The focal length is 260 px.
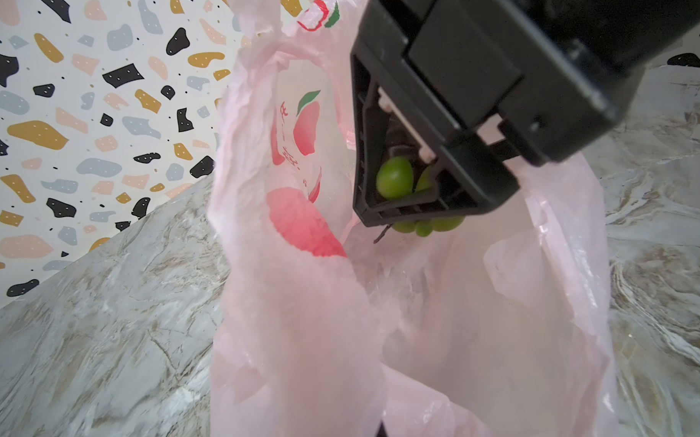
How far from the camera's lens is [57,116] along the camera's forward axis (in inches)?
17.17

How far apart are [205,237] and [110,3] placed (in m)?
0.371

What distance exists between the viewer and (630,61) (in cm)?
6.6

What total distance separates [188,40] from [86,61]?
0.159m

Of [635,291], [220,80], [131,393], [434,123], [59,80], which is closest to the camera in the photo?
[434,123]

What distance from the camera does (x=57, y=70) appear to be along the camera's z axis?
0.417 meters

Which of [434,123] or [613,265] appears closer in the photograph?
[434,123]

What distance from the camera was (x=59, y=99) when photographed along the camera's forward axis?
1.412 ft

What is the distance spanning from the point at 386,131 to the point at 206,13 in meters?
0.561

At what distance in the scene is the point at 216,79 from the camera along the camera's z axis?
54.1 centimetres

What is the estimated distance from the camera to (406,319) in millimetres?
257

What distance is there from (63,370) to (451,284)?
1.693 ft

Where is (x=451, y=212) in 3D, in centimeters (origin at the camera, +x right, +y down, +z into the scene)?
(3.8, -0.2, 9.7)

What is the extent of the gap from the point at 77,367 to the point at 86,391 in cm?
4.9

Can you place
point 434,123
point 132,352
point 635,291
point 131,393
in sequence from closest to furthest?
point 434,123, point 635,291, point 131,393, point 132,352

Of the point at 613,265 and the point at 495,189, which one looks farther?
the point at 613,265

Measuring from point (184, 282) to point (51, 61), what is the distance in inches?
15.11

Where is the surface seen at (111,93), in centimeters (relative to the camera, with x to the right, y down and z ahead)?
(-41.9, -20.4, 46.2)

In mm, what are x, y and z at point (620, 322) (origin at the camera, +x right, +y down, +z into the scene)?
(222, 80, 207)

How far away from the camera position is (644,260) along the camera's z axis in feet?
0.758

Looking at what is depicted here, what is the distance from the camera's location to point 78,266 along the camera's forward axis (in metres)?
0.492

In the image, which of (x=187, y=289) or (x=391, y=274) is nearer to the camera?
(x=391, y=274)

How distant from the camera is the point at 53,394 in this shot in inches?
12.70
